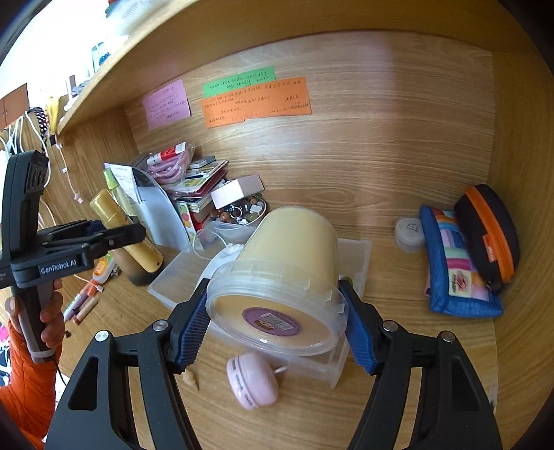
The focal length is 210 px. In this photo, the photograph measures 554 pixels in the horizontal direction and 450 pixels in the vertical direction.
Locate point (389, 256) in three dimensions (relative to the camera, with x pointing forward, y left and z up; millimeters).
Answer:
(314, -189, -43)

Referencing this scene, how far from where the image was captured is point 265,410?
171mm

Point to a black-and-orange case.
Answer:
[488,232]

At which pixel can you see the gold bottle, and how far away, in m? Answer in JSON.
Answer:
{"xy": [145, 257], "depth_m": 0.191}

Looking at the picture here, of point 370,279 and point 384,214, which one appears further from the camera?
point 384,214

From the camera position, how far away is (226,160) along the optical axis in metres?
0.41

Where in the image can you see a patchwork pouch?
(457, 273)

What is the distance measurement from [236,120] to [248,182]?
0.12 metres

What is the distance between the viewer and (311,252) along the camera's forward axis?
10.3cm

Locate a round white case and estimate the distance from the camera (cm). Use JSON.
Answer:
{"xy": [410, 234], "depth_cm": 30.3}

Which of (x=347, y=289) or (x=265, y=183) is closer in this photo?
(x=347, y=289)

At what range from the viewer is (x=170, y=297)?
0.28 m

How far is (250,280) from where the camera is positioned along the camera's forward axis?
8.3cm

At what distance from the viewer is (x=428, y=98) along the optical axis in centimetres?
20.3

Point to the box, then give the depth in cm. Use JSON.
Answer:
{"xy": [357, 256], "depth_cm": 25.9}

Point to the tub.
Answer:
(291, 263)

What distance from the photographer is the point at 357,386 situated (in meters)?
0.17

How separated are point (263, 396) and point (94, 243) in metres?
0.19

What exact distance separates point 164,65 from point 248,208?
0.30m

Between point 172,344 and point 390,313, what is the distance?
26.5cm

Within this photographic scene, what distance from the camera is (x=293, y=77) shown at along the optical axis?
26.6 cm

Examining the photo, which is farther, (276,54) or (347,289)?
(276,54)

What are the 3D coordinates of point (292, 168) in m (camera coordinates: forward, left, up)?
(0.371, -0.033, 0.111)
